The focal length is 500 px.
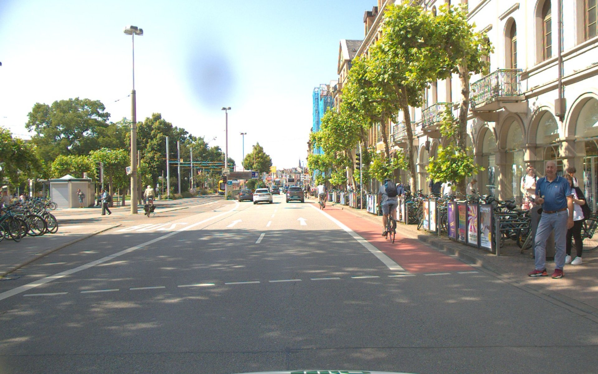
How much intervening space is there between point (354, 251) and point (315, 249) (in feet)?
3.10

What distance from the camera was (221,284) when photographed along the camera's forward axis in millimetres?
7744

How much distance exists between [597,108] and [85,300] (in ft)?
50.3

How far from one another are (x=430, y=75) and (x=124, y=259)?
50.0ft

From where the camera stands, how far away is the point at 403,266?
951cm

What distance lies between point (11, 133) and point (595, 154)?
27481 mm

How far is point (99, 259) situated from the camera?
427 inches

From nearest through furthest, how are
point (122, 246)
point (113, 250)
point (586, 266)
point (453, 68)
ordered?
point (586, 266), point (113, 250), point (122, 246), point (453, 68)

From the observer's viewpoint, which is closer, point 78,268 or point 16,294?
point 16,294

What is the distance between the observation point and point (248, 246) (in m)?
12.6

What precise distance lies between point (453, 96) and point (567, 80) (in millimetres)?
10765

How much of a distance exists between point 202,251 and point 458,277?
6054mm

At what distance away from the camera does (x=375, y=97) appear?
23902 mm

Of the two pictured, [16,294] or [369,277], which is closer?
[16,294]

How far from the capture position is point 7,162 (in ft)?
84.7

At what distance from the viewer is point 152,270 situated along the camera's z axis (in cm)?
916

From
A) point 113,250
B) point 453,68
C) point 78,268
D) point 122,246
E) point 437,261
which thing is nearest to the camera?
point 78,268

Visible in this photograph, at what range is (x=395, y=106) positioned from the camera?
26.5 meters

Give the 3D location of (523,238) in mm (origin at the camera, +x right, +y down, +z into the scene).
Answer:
(4681, 1115, 10716)

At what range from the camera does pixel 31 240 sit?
15.6m

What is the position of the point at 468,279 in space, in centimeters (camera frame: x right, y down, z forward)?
(271, 150, 826)

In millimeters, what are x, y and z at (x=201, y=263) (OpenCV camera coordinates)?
(-2042, 1506, 10014)

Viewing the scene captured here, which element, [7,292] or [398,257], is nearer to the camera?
[7,292]
